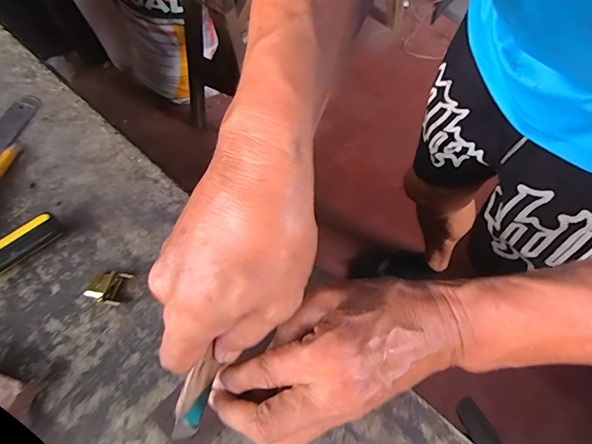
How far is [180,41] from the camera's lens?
1.28 m

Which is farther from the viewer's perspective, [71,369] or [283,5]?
[71,369]

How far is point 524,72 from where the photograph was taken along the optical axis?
408mm

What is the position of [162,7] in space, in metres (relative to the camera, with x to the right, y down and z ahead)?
(-0.389, -0.620, 1.177)

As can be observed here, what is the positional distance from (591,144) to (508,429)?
0.38 m

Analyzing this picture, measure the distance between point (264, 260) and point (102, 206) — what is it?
221mm

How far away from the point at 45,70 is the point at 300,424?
41.5 cm

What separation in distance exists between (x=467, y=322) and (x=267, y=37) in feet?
0.58

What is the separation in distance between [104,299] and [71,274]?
0.04 m

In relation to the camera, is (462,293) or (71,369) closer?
(462,293)

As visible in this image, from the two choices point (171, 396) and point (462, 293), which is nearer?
point (462, 293)

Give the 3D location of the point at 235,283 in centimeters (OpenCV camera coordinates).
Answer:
(-2.5, 2.6, 17.1)

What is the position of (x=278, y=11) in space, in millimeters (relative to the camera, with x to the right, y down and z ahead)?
(-8, -93, 181)

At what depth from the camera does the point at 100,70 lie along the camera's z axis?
5.254 ft

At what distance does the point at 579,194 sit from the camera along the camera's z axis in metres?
0.45

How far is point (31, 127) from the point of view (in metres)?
0.38

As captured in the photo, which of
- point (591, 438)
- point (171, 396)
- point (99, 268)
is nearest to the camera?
point (171, 396)

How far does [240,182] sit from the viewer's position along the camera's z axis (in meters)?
0.17

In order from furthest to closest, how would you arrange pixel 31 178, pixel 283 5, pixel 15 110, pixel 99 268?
1. pixel 15 110
2. pixel 31 178
3. pixel 99 268
4. pixel 283 5

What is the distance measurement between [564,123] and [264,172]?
37.8 cm

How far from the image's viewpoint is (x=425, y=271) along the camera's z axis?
109.5cm

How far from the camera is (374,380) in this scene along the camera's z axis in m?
0.21

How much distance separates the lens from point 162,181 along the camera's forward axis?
1.138ft
